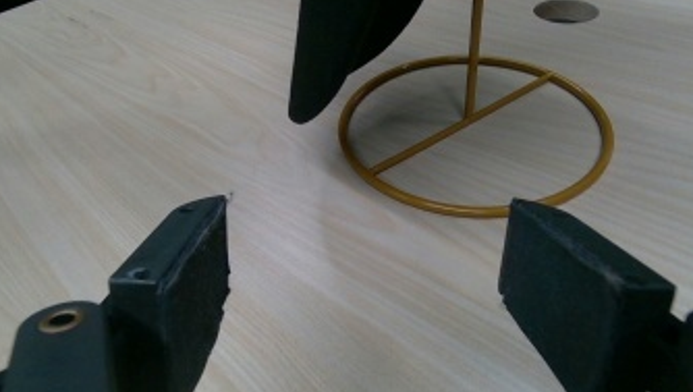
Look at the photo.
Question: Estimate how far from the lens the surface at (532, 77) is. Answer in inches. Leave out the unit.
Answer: 12.5

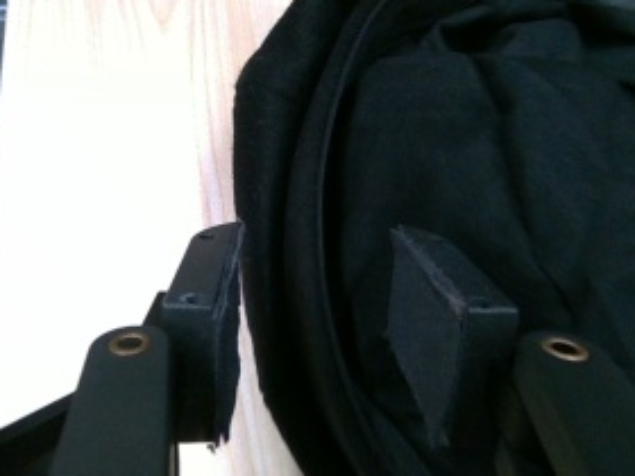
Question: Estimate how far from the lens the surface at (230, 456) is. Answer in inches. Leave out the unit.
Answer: 5.8

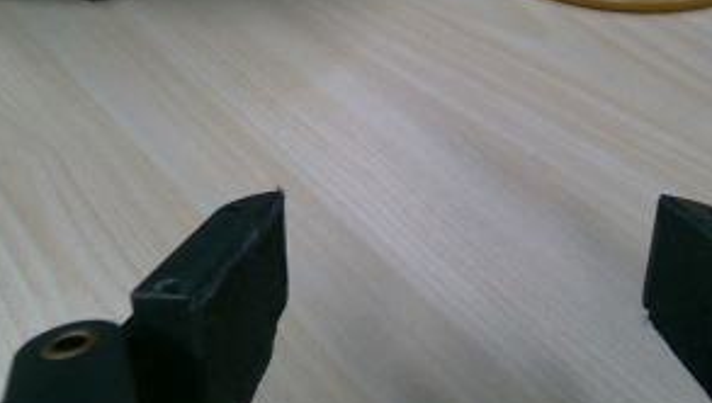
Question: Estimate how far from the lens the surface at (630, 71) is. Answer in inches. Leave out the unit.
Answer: 6.8

